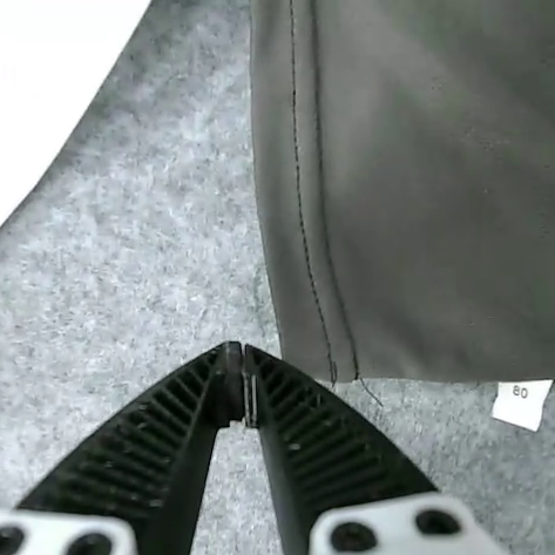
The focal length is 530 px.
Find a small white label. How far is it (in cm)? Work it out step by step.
Pixel: (520, 401)
Edges: (496, 392), (544, 406)
Span in the image = sqrt((544 - 496)**2 + (406 - 392)**2) = 50 px
Physical span ~ 1.5 cm
Depth = focal length * physical span / span in the image = 530 * 1.5 / 50 = 15.9 cm
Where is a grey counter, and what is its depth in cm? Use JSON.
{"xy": [79, 325], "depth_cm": 16.4}
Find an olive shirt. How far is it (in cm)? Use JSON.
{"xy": [465, 171], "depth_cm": 15.3}
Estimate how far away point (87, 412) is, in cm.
16.9
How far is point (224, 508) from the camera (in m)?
0.17
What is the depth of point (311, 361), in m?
0.16
